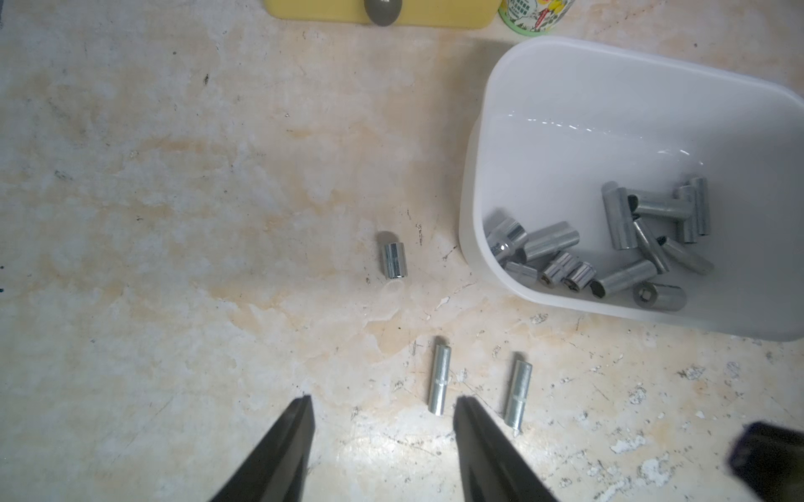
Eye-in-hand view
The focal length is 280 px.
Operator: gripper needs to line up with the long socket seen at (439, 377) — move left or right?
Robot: right
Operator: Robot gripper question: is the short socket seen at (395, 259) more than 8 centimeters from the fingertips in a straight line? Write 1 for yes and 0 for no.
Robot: 1
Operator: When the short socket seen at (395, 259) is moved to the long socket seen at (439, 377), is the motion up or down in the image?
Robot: down
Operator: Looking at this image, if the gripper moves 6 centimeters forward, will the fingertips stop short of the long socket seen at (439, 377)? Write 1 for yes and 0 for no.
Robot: 1
